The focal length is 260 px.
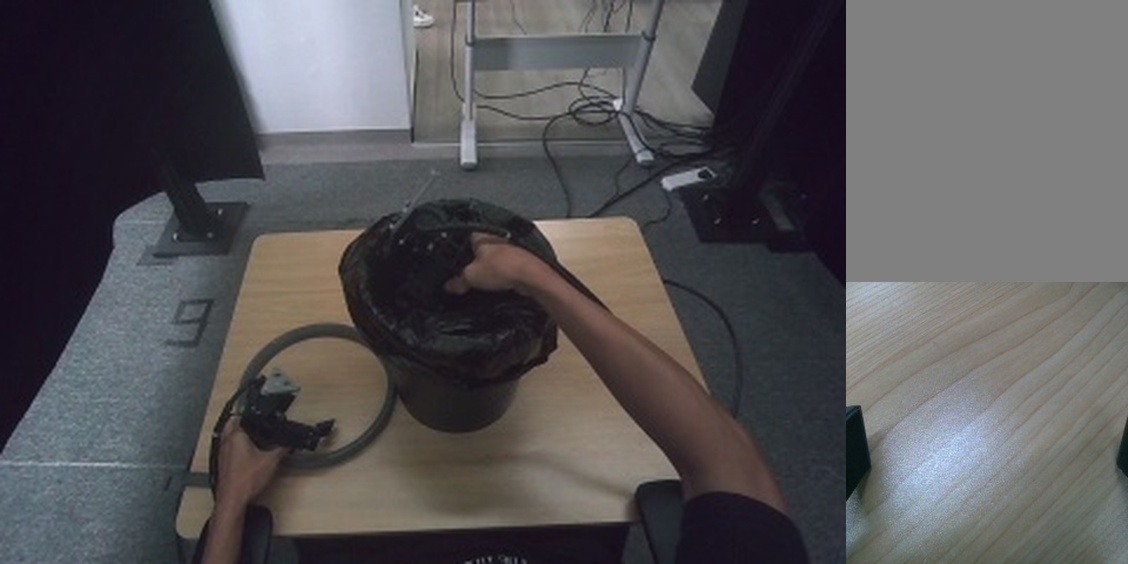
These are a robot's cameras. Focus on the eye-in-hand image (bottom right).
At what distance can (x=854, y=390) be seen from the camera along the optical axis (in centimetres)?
10.5

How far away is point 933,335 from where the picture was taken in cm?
11.9

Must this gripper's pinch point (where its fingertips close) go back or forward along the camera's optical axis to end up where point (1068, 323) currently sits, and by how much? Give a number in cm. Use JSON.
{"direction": "forward", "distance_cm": 2.0}

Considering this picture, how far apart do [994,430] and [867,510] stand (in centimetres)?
5.5

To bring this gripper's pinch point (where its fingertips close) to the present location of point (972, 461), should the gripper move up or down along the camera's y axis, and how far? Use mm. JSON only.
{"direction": "down", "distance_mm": 19}

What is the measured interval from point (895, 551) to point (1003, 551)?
0.117 feet

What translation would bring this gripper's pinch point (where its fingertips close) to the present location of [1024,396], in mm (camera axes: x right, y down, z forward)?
(15, -7, 2)

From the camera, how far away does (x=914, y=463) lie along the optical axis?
0.311 ft

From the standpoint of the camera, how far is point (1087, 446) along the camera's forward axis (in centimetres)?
10.3

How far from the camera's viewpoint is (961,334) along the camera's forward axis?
0.395 ft

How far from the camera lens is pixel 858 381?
10.7cm

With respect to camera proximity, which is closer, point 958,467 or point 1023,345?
point 958,467

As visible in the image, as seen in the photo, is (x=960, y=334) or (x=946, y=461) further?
(x=960, y=334)

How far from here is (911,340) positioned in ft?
0.38

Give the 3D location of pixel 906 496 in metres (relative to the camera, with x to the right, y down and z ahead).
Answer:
(-0.029, 0.026, 0.090)

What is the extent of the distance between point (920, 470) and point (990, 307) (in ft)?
0.29

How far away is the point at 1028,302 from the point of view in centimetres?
13.1

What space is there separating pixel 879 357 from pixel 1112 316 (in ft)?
0.38

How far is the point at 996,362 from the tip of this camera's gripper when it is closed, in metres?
0.02

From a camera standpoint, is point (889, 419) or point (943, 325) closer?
point (889, 419)

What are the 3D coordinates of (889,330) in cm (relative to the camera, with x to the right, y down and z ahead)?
(-4.6, -4.3, 11.8)

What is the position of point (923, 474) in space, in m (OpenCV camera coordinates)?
(-0.023, 0.019, 0.093)

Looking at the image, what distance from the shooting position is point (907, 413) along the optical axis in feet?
0.34

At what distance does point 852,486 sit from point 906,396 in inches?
1.73
